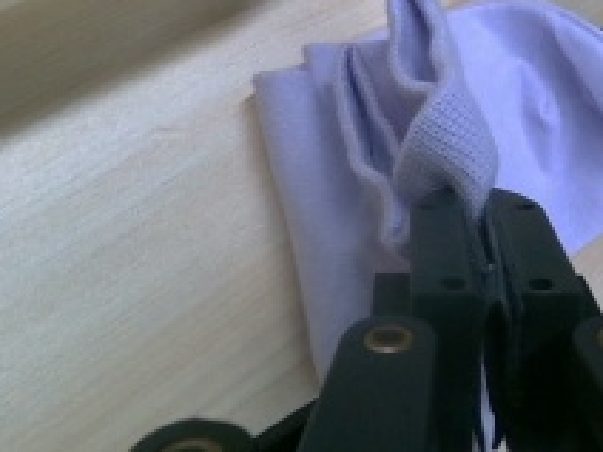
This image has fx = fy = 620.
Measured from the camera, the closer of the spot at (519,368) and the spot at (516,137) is the spot at (519,368).
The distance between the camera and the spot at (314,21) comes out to 17 cm.
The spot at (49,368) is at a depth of 15 cm.
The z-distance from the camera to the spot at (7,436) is 15 cm.
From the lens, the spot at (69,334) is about 15 cm away.
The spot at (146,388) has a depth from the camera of 15 cm.
